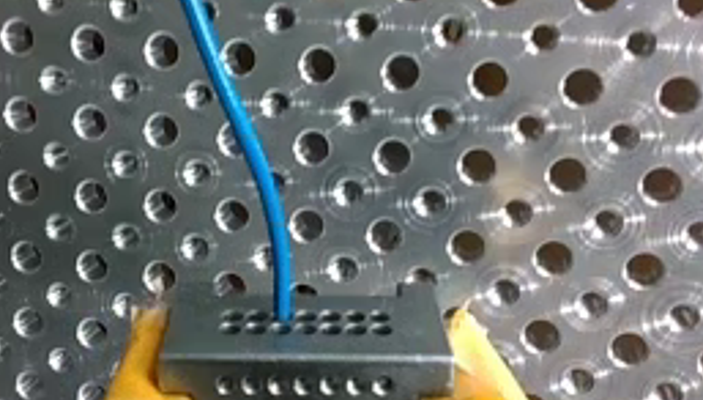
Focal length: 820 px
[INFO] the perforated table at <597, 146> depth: 19.2 centimetres
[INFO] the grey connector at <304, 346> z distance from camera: 11.7 centimetres
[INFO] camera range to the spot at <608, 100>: 18.9 centimetres
